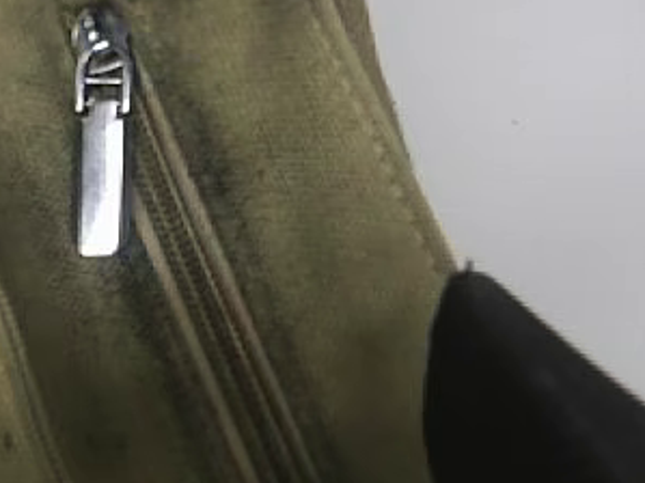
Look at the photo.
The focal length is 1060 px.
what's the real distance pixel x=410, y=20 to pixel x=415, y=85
24 mm
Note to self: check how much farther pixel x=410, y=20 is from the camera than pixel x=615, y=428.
287 mm
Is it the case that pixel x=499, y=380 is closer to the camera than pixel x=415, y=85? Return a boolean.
true
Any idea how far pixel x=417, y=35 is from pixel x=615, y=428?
299 mm
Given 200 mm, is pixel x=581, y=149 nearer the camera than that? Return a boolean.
false
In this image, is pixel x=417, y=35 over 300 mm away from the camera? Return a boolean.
true
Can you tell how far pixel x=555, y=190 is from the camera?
378 mm
